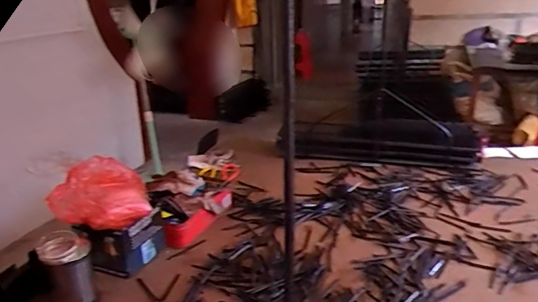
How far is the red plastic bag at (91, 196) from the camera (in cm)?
87.1
